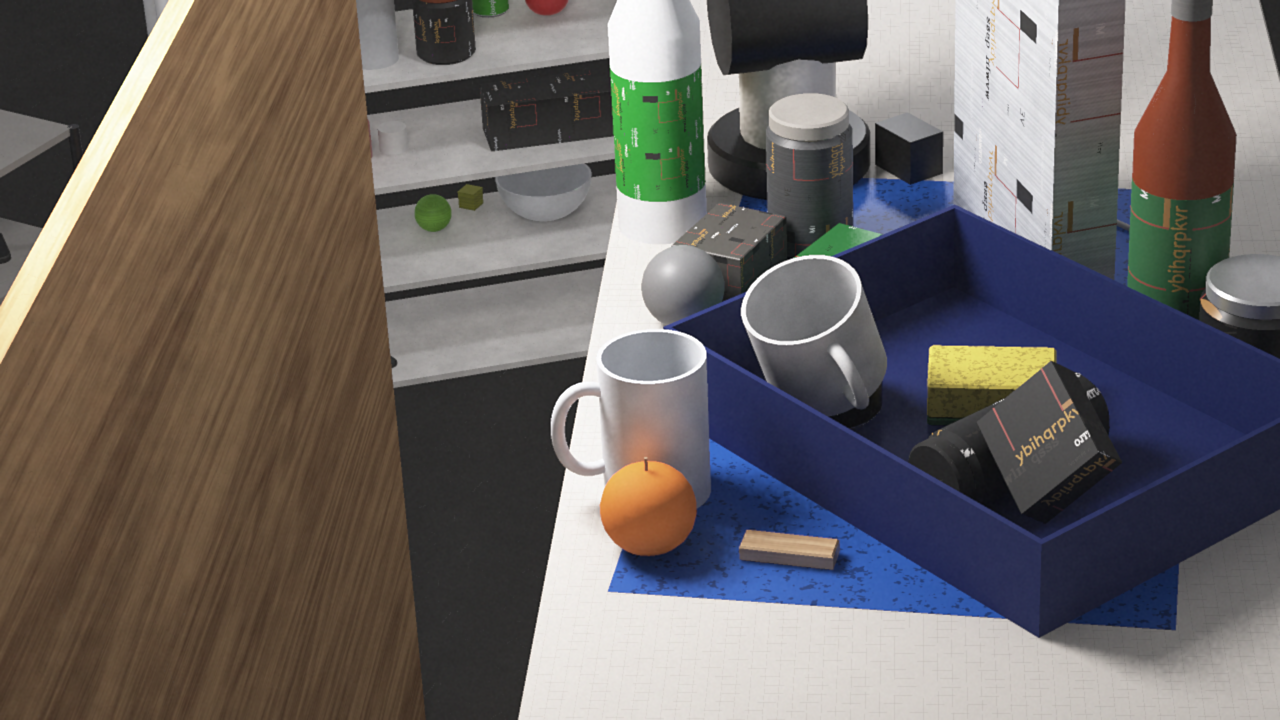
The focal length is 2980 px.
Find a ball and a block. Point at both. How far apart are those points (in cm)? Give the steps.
Ball: at (681, 283), depth ≈ 234.9 cm
Block: at (909, 148), depth ≈ 258.2 cm
Difference across the image ≈ 23.5 cm
Depth difference = 258.2 − 234.9 = 23.3 cm
Total distance = √(difference across the image² + depth difference²) = √(23.5² + 23.3²) = 33.1 cm
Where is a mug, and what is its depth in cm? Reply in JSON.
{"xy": [646, 407], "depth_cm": 210.2}
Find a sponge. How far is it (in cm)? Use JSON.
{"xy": [977, 377], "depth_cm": 222.8}
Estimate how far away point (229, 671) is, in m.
2.496
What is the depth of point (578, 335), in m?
4.322
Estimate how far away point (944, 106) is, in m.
2.737
